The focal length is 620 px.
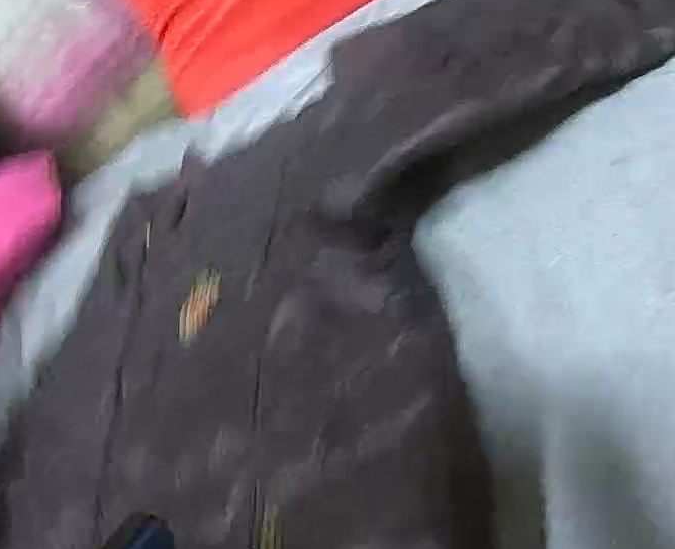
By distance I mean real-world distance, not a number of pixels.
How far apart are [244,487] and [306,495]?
3.8 centimetres

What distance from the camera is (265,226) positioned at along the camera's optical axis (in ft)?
1.170

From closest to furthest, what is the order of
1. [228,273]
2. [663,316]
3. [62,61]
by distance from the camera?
[663,316], [228,273], [62,61]

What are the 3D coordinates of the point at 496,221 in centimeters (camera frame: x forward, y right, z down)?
(26.1, 6.8, -2.3)

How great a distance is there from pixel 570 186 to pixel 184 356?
22.1 centimetres

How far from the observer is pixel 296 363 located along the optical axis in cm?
25.8

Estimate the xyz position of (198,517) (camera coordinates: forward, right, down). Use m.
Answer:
(0.245, -0.061, 0.100)

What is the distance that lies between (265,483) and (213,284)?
16.1cm

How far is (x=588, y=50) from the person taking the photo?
256mm

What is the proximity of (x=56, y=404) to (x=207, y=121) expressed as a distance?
0.338 m

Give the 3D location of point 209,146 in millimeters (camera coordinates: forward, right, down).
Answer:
(595, -126, -126)

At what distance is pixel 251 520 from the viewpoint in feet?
0.727

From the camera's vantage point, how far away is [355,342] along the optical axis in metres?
0.240

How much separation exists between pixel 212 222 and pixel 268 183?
0.199ft

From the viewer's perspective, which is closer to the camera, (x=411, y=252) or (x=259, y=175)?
(x=411, y=252)

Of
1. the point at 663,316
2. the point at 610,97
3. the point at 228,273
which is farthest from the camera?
the point at 228,273

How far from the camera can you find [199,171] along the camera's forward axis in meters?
0.523

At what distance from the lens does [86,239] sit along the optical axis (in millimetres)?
644

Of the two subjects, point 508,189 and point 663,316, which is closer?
point 663,316

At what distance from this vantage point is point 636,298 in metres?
0.194

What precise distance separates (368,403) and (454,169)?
138 millimetres

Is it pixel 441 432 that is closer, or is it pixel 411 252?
pixel 441 432

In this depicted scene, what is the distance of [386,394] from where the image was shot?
0.696 ft
